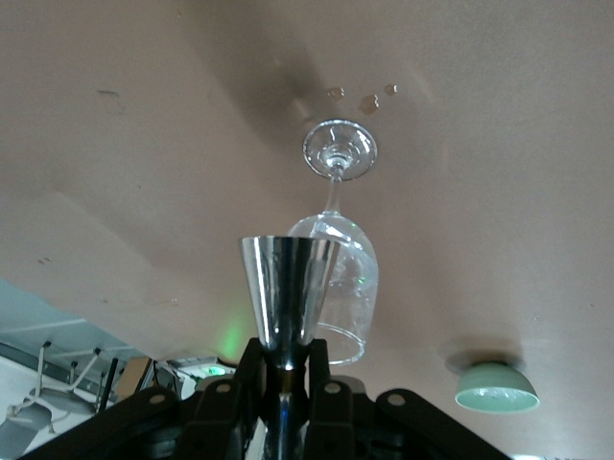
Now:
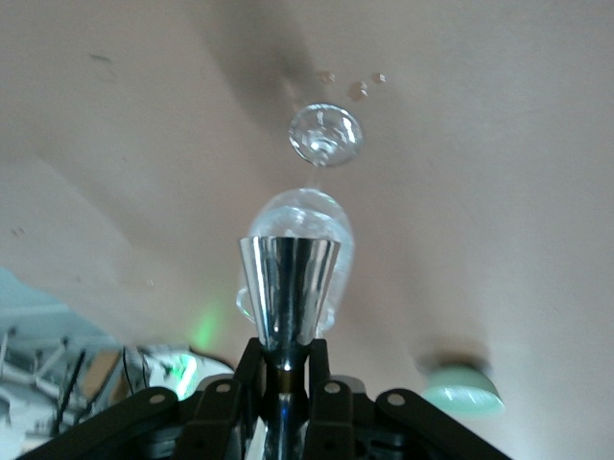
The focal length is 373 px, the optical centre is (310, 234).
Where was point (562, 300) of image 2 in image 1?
[598, 295]
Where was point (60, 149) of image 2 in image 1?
[77, 182]
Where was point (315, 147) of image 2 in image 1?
[330, 163]
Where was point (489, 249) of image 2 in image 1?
[517, 250]
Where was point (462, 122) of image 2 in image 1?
[482, 126]
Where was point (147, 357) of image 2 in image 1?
[177, 371]
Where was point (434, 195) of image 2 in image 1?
[456, 201]
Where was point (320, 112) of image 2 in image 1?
[333, 128]
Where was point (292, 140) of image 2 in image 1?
[306, 158]
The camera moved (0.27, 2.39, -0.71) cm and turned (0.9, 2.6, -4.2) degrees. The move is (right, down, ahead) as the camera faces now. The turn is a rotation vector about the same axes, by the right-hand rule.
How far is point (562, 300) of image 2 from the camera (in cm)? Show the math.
Same point in image 1: (598, 295)
Lens distortion: small
With the camera's turn undone = (598, 295) rotated by (-0.9, -2.6, 4.2) degrees = (567, 319)
Disparity in y = 319 - 300 = 19 px
Pixels from centre = 319 - 234 = 85 px
Depth = (focal length * move down - pixels from centre * move ahead) / disparity = (373 * 2.39 - 85 * (-0.71)) / 19 = (891.47 - (-60.35)) / 19 = 951.82 / 19 = 50.1 cm
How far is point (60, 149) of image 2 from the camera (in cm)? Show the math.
Same point in image 1: (77, 182)
Lens distortion: small
With the camera's turn undone = (77, 182) rotated by (-0.9, -2.6, 4.2) degrees = (58, 168)
Disparity in y = 168 - 149 = 19 px
Pixels from centre = 168 - 234 = -66 px
Depth = (focal length * move down - pixels from centre * move ahead) / disparity = (373 * 2.39 - (-66) * (-0.71)) / 19 = (891.47 - 46.86) / 19 = 844.61 / 19 = 44.5 cm
